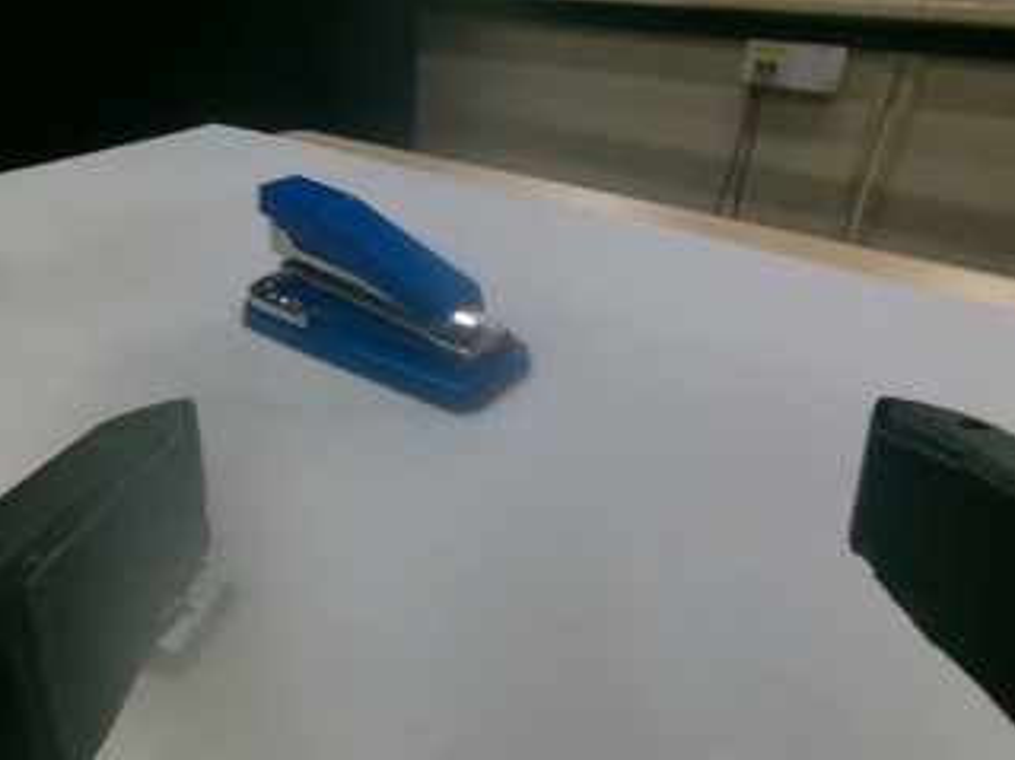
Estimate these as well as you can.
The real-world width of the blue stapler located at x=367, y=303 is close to 0.060 m.
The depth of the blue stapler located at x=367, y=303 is 0.288 m.
